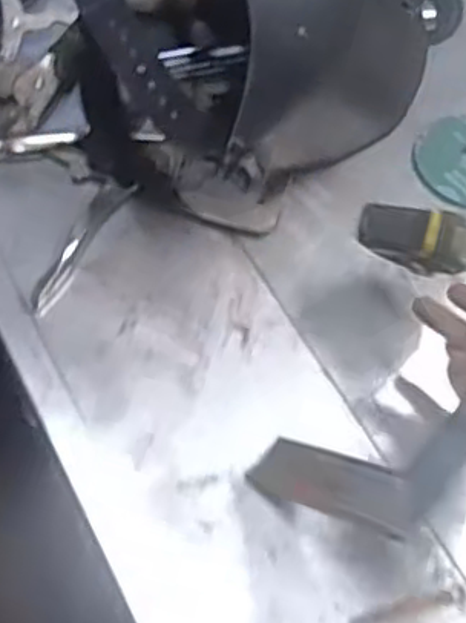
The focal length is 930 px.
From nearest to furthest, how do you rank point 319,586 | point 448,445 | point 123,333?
point 448,445
point 319,586
point 123,333

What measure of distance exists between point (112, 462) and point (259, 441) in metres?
0.100

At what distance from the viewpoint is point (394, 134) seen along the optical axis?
0.776 meters

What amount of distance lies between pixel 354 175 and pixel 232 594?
0.332m

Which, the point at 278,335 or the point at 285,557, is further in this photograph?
the point at 278,335

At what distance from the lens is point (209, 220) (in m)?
0.725

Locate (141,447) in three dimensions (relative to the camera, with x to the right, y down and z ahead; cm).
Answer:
(-6.2, 9.0, 65.0)

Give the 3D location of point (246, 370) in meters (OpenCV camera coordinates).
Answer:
(0.009, 0.041, 0.679)

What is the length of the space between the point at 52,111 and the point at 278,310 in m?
0.248

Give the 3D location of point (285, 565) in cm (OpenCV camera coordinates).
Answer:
(3.4, 15.9, 62.4)

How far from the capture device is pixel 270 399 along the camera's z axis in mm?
671

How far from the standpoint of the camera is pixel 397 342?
697mm

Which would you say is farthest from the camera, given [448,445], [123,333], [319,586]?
[123,333]

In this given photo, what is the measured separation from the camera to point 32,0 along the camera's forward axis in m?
0.780

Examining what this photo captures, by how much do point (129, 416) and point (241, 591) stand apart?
0.134 meters

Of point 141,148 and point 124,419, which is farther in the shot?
point 141,148

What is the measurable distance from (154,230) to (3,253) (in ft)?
0.372

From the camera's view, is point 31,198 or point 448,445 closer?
point 448,445

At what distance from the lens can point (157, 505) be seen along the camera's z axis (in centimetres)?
63.4

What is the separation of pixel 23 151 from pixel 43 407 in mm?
209

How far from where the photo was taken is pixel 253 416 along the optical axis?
666mm

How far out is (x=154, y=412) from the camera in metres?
0.661

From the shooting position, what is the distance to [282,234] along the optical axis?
0.725m
